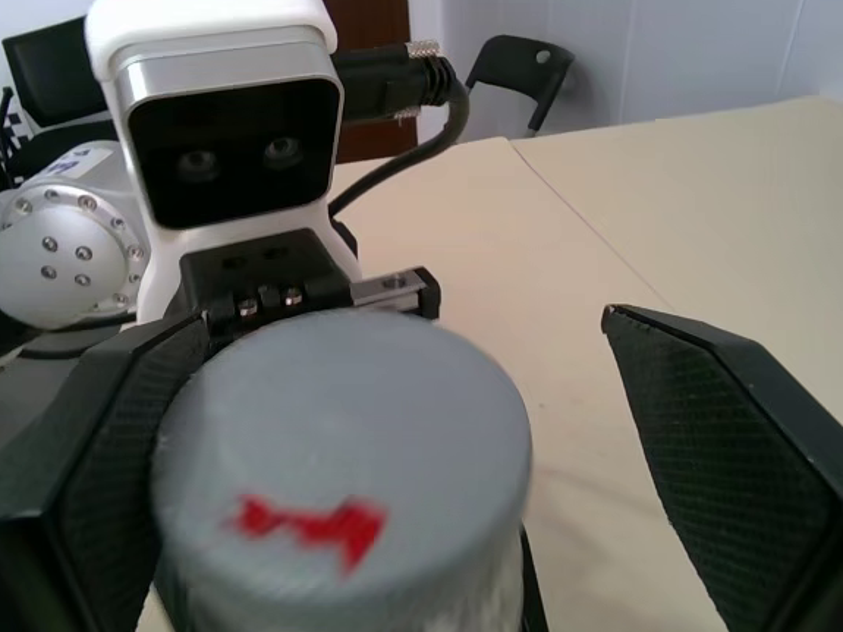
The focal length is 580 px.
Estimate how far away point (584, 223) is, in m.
0.479
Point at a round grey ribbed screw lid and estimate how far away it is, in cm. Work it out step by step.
Location: (376, 415)
Edges: (154, 472), (528, 472)
Size in the image = 528 - 154 = 374 px
True size ≈ 4.9 cm
Depth = focal length × true size / size in the image = 580 × 4.9 / 374 = 7.6 cm
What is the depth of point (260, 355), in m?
0.089
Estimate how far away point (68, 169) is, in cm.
22.0
